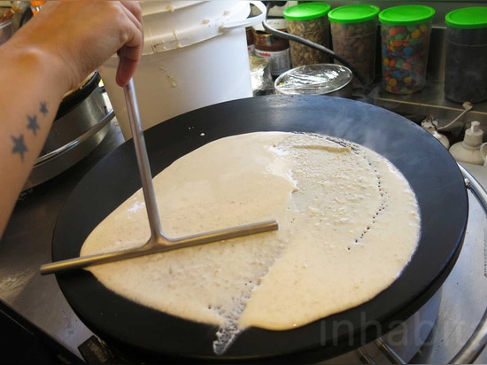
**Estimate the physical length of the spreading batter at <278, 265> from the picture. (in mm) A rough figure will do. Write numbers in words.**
three hundred fifty-eight millimetres

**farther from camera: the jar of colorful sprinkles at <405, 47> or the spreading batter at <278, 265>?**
the jar of colorful sprinkles

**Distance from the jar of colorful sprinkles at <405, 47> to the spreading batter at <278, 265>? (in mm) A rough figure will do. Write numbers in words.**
five hundred five millimetres

